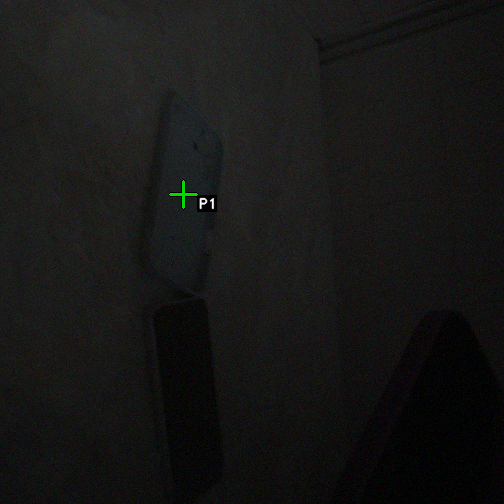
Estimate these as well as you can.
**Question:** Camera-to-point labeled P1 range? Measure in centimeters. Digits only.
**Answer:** 40.7

